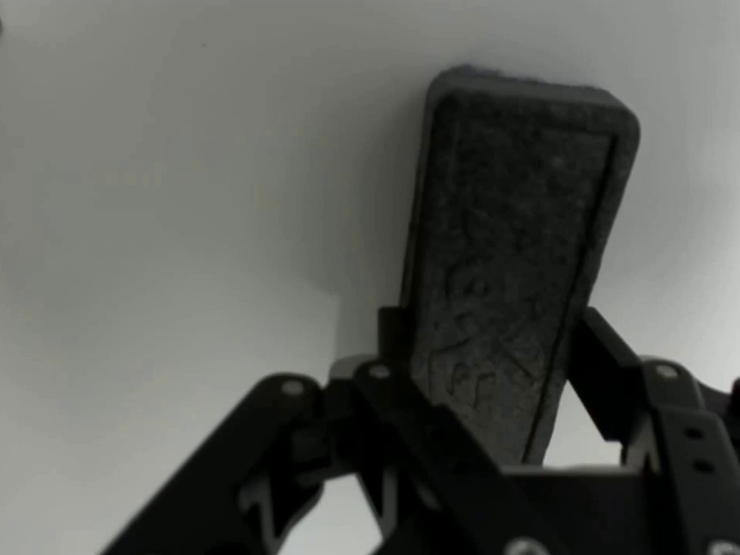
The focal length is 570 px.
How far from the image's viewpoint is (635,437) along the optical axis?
0.114 metres

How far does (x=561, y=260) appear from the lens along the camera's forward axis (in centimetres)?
15.3

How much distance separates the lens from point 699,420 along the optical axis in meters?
0.098

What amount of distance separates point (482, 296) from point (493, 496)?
0.279 feet

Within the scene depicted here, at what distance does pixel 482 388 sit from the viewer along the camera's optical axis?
0.170 metres

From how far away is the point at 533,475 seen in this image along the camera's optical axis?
94 millimetres

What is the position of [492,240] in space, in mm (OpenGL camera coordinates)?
(33, 10, -153)

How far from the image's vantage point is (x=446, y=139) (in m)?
0.142

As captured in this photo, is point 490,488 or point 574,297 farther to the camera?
point 574,297

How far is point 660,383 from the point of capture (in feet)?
0.387

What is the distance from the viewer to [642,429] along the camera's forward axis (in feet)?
0.350

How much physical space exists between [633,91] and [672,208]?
0.038 meters

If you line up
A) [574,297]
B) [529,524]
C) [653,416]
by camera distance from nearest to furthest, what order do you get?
[529,524]
[653,416]
[574,297]

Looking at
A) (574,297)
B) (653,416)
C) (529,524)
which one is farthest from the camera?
(574,297)

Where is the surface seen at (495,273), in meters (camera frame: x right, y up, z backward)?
(0.035, 0.001, -0.156)

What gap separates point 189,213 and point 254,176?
0.027 m

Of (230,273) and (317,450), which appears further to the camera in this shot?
(230,273)

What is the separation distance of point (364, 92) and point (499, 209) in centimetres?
5.5

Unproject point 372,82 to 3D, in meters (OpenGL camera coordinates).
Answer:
(0.001, 0.057, -0.166)

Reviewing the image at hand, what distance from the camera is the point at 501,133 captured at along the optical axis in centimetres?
14.2

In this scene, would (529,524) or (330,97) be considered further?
(330,97)

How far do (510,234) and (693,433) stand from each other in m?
0.071

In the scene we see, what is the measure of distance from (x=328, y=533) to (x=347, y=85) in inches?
7.22
